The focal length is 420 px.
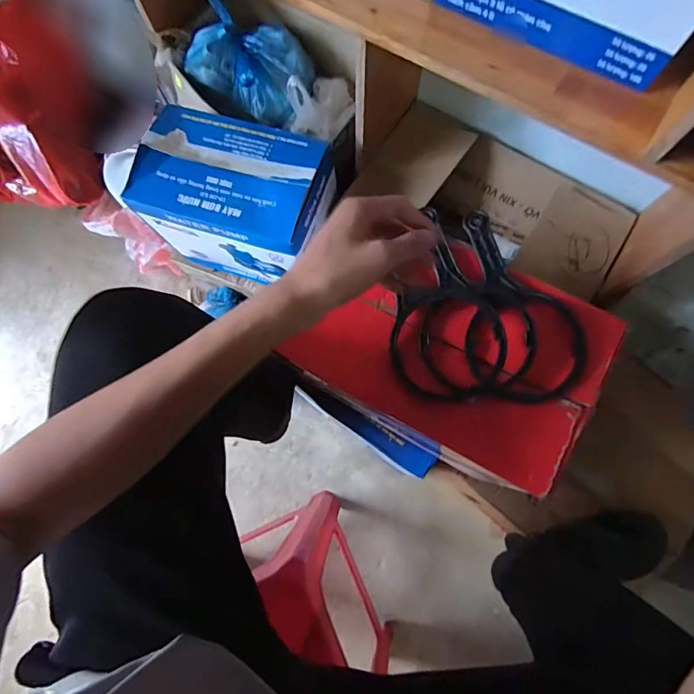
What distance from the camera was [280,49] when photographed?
2.642 feet

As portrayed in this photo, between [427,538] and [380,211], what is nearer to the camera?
[380,211]

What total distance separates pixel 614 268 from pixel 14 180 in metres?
1.391

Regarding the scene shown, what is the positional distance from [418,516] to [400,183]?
74.8 cm

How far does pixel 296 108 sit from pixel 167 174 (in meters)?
0.284

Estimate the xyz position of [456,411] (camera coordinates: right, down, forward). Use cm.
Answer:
(12.8, 7.5, 49.3)

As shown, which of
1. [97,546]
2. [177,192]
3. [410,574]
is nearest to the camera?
[97,546]

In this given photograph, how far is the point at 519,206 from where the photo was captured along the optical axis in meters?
0.800

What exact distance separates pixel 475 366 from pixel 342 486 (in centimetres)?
65.3

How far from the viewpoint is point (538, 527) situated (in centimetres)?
77.7

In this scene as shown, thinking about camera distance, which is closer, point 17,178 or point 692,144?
point 692,144

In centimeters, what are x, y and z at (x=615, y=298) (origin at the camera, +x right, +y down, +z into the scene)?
(43.2, -7.8, 67.4)

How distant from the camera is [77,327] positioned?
1.158 ft

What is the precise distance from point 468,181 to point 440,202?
0.214 feet

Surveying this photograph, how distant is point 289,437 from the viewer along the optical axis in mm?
1061

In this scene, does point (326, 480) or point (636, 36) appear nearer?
point (636, 36)

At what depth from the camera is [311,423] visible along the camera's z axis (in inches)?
41.94

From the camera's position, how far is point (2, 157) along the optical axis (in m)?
1.029

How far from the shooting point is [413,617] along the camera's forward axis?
0.940 metres

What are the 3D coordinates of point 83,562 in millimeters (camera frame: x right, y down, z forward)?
(-253, 207, 404)

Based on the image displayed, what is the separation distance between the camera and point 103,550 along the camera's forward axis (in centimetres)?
41.6

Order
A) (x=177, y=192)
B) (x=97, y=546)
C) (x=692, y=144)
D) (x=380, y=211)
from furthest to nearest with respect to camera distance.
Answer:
(x=177, y=192)
(x=692, y=144)
(x=97, y=546)
(x=380, y=211)

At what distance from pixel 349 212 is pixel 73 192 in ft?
3.307
